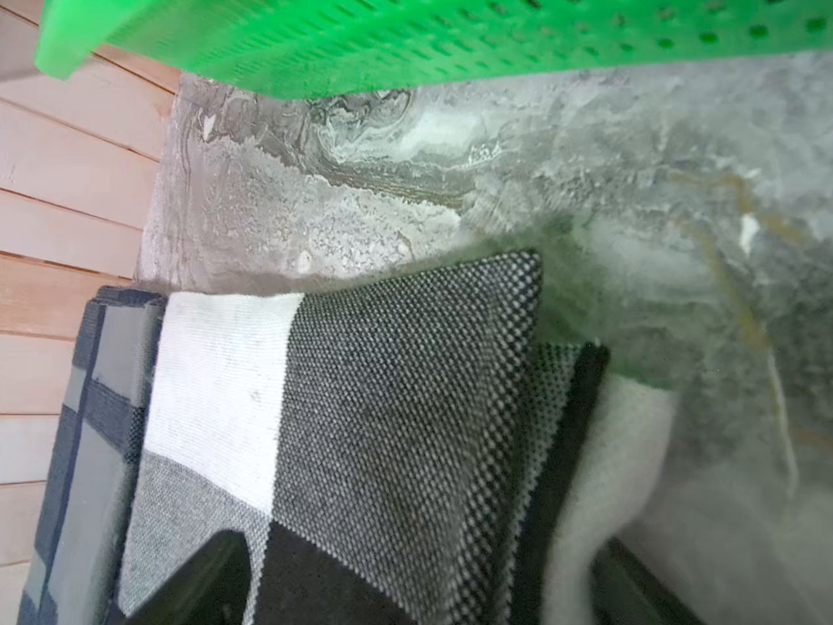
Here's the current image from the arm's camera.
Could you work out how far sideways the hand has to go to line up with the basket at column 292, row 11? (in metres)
left 0.035
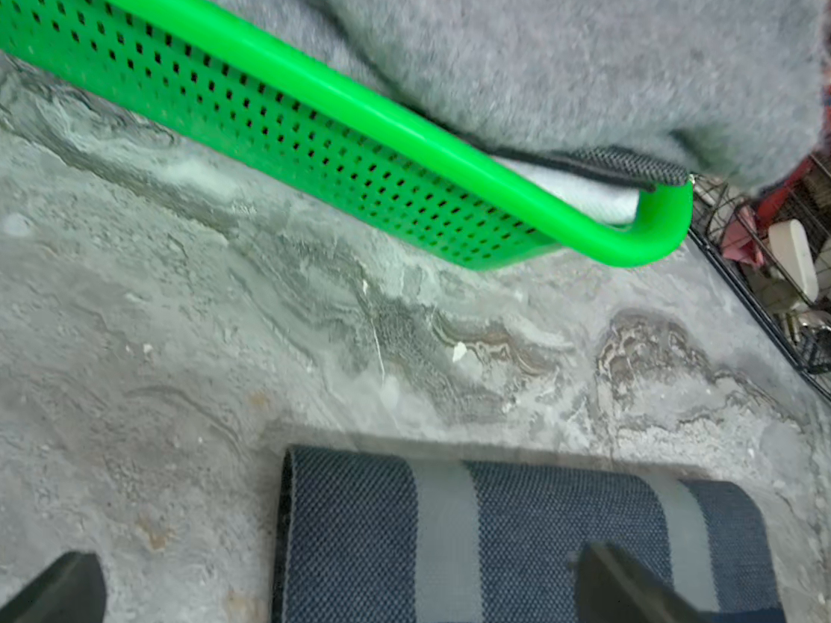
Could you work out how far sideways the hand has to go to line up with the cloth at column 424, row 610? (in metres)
right 0.033
